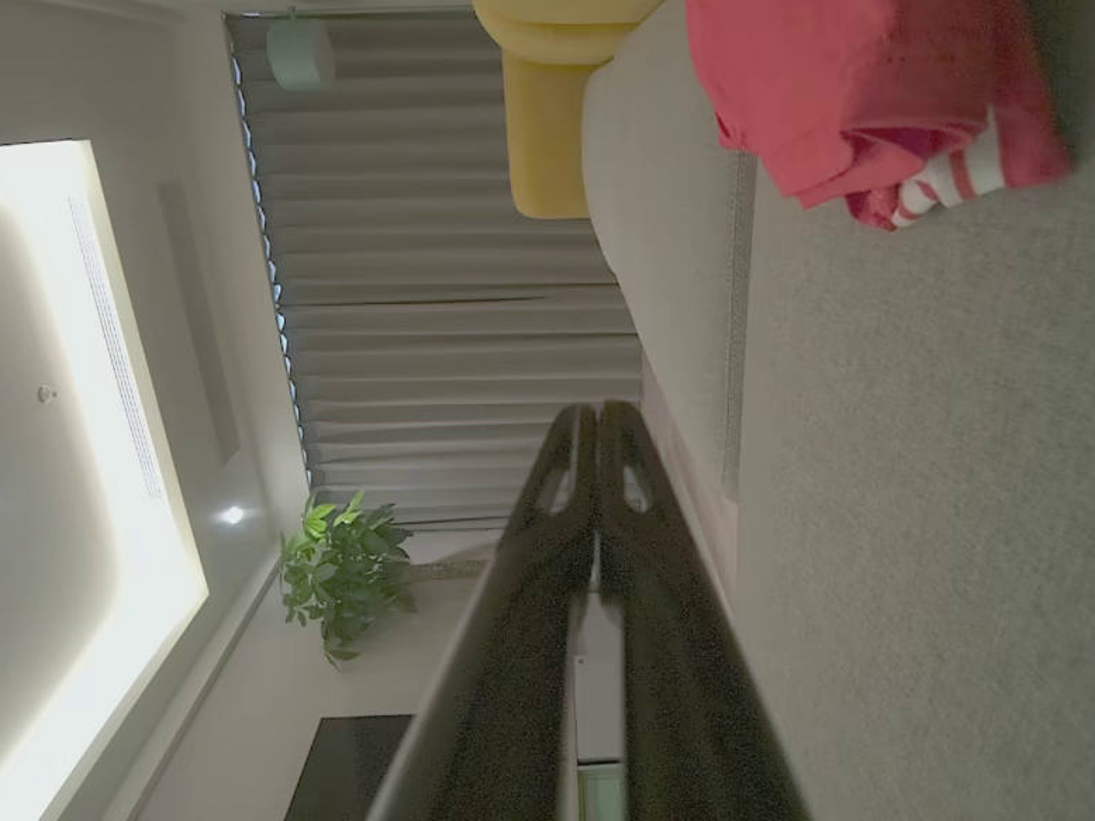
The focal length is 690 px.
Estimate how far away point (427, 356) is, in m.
4.076
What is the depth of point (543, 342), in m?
4.090
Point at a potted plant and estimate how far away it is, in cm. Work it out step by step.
Position in the image: (342, 555)
Opposite edges: (281, 585), (406, 574)
Size in the image = sqrt((406 - 281)^2 + (585 - 574)^2) = 125 px
True size ≈ 62.1 cm
Distance from the camera = focal length * true size / size in the image = 690 * 62.1 / 125 = 342.8 cm
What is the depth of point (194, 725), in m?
2.930
